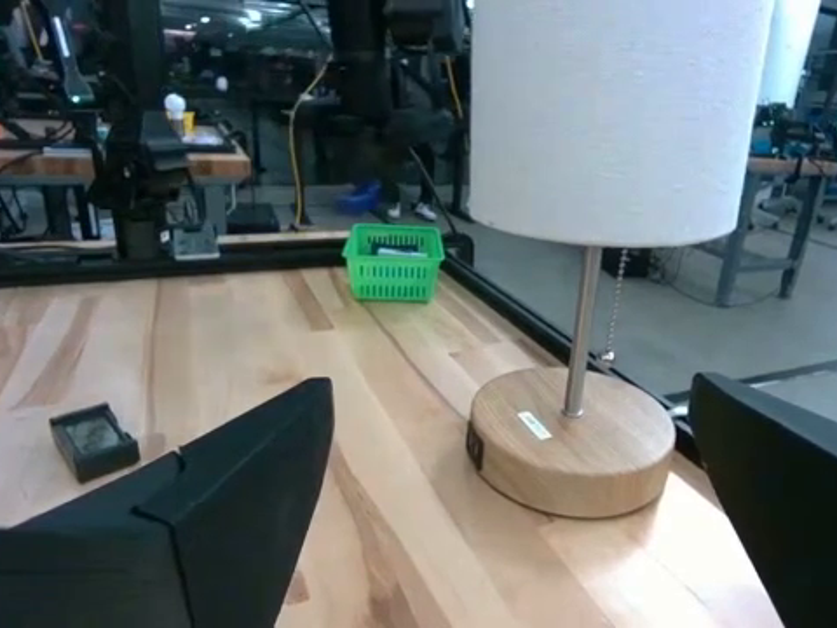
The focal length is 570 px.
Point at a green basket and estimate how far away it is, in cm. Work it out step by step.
Pixel: (389, 278)
Endpoints: (345, 260), (437, 265)
Size in pixels = sqrt((437 - 345)^2 + (265 - 260)^2) = 92 px
Real size: about 10.3 cm
Distance from the camera = focal length * real size / size in pixels = 570 * 10.3 / 92 = 63.8 cm
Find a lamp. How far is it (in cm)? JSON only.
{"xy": [618, 81], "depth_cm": 25.0}
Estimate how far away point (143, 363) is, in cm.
48.2
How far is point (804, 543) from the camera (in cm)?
7.7
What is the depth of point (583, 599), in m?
0.288
